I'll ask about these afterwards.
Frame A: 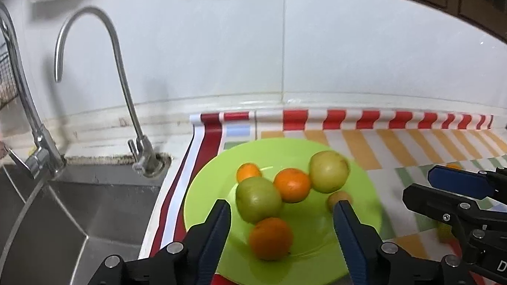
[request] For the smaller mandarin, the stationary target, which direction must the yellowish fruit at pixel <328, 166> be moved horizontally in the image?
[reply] left
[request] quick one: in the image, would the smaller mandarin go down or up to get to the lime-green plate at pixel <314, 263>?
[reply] down
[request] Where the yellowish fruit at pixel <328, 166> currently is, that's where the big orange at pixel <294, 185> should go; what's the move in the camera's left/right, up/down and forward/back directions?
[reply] right by 1.5 inches; up by 0.8 inches; forward by 0.2 inches
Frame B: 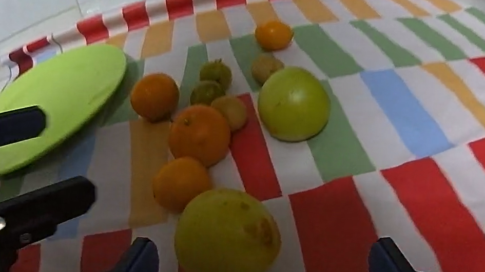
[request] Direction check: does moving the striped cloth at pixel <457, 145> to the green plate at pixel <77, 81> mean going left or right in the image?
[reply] left
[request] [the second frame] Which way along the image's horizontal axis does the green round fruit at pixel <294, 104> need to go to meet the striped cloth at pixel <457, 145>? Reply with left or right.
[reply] right
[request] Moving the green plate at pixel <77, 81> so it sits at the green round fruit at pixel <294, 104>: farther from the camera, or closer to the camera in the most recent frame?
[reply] closer
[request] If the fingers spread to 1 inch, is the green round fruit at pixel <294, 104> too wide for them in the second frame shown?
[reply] yes
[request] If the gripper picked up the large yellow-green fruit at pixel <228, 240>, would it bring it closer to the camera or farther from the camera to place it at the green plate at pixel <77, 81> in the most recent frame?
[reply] farther
